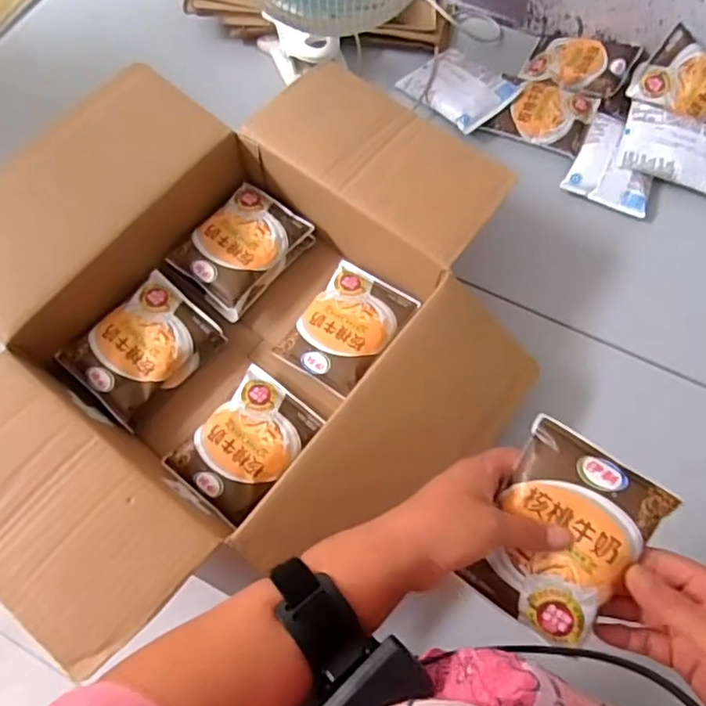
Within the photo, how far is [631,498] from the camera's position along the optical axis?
397 millimetres

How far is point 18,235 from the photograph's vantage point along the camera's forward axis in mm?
575

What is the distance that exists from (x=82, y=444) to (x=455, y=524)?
0.319 m

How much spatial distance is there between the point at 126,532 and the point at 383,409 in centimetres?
22.9

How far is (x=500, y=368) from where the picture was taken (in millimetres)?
569

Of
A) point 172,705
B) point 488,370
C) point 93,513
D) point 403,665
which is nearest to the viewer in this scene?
point 172,705

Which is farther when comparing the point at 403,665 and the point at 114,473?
the point at 114,473

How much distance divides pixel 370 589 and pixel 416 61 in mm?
704

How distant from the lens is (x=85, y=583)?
466 millimetres

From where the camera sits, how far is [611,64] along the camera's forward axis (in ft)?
2.507

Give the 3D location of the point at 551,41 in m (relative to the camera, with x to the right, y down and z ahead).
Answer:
(0.263, -0.414, 0.817)

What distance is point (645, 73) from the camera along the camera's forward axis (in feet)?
2.460

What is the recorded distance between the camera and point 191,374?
63.6 centimetres

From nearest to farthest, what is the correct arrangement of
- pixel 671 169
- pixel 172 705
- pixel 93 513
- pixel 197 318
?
1. pixel 172 705
2. pixel 93 513
3. pixel 197 318
4. pixel 671 169

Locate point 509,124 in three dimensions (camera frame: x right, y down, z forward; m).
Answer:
(0.192, -0.280, 0.754)

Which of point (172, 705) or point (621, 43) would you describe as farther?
point (621, 43)

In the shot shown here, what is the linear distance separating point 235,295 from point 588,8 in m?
0.578

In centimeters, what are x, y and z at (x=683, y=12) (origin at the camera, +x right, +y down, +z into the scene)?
(38.7, -39.9, 72.1)

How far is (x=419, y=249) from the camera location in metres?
0.579

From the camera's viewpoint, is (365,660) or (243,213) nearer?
(365,660)

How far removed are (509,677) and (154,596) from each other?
277mm

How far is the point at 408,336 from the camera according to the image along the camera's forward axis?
0.546 metres

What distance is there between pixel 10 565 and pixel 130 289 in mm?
284
